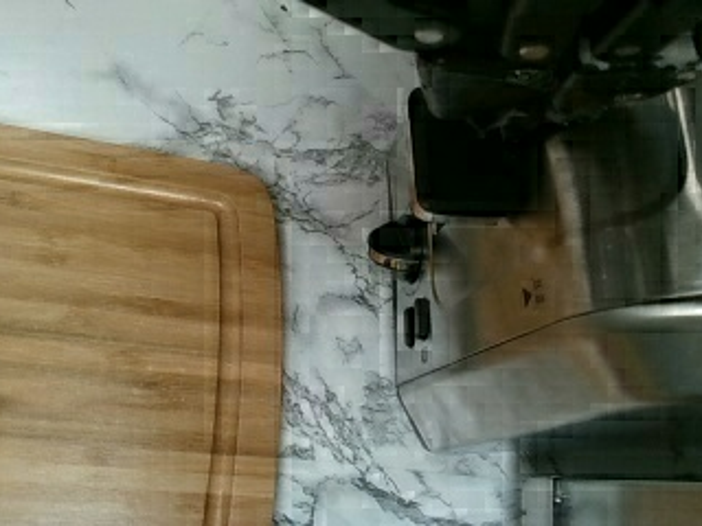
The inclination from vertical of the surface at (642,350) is 29 degrees.
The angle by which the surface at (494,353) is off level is 88 degrees.
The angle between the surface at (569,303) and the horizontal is 71 degrees.
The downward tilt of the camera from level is 69 degrees.
